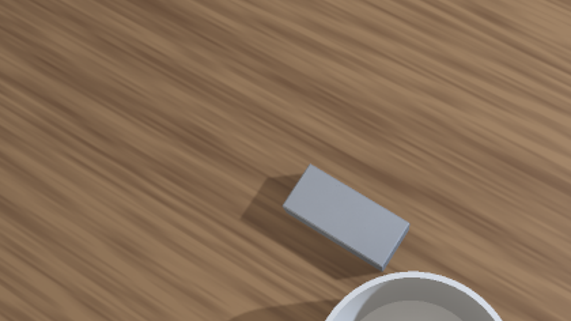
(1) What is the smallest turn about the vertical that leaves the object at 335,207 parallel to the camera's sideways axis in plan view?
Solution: about 33°
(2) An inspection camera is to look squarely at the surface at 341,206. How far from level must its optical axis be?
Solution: about 90°
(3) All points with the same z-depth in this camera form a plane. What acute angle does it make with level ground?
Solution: about 18°
